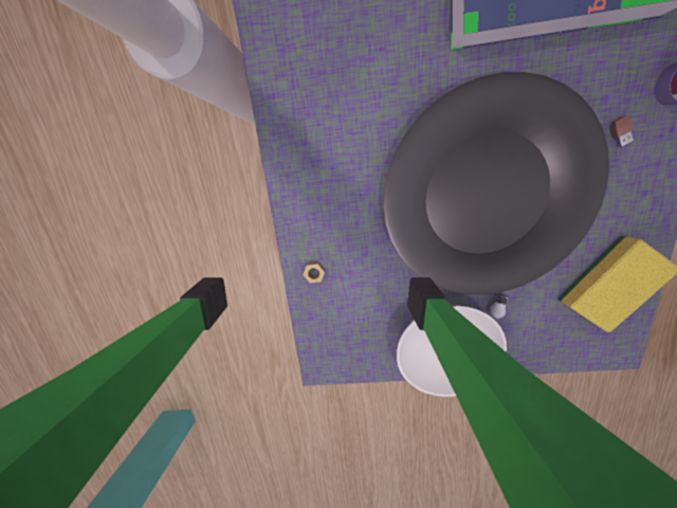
the plug at pixel [622, 130] range from camera (cm): 29
the sponge at pixel [618, 283] range from camera (cm): 32
the nut at pixel [310, 275] range from camera (cm): 36
the plate at pixel [496, 183] range from camera (cm): 32
the bulb at pixel [498, 306] range from camera (cm): 35
the point at [397, 271] range from camera (cm): 36
